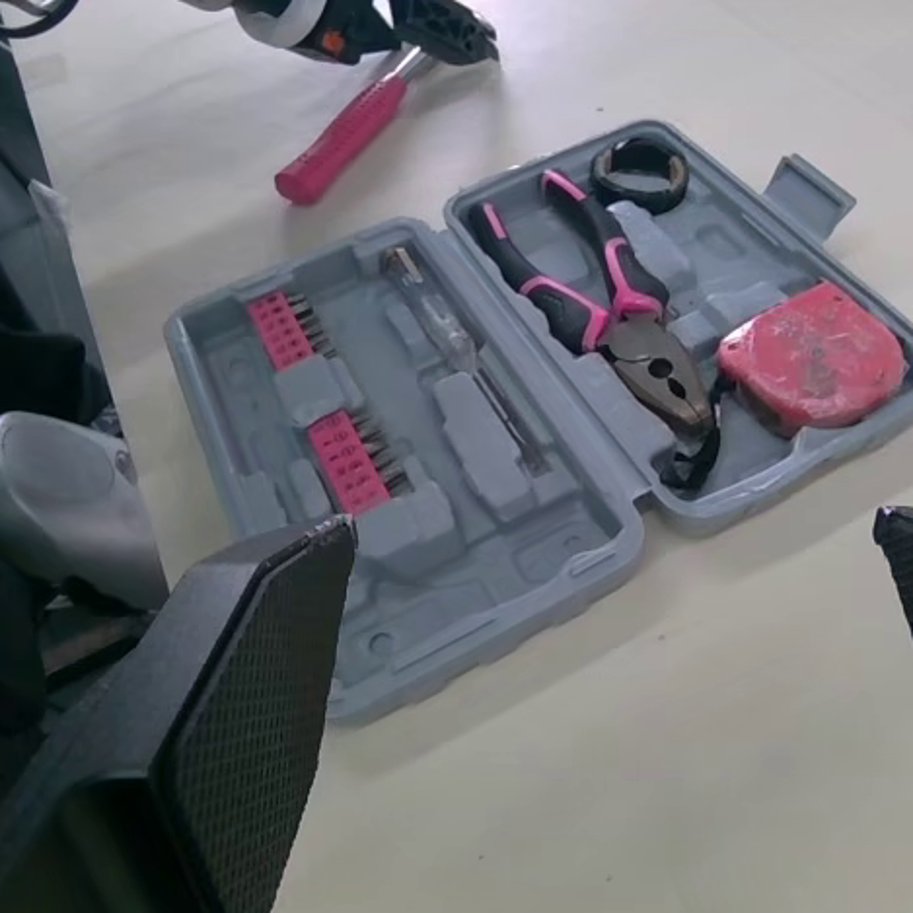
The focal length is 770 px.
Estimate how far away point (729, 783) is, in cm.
21.6
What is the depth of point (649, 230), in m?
0.330
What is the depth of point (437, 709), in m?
0.235
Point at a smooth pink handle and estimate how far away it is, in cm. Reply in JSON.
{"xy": [314, 170], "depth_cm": 38.6}
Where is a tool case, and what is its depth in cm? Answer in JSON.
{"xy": [495, 547], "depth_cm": 25.6}
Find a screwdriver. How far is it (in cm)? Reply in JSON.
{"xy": [438, 324], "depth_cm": 31.0}
